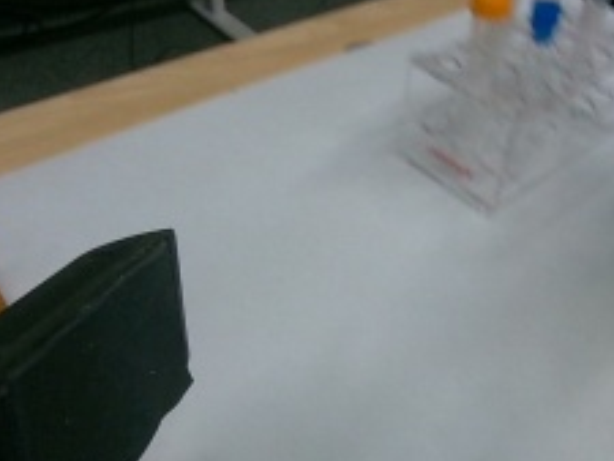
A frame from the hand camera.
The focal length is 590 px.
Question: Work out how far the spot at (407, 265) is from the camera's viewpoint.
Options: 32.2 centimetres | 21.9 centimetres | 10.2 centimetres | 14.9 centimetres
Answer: 32.2 centimetres

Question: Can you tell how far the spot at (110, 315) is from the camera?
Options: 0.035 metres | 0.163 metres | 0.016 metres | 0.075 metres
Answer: 0.075 metres

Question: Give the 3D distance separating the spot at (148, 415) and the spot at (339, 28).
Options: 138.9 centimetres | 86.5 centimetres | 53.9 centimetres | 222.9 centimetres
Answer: 53.9 centimetres

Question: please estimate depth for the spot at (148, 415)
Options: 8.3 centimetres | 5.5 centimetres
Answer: 8.3 centimetres

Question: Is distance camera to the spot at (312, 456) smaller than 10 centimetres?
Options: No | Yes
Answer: No

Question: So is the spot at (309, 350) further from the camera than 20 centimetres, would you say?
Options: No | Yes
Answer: Yes

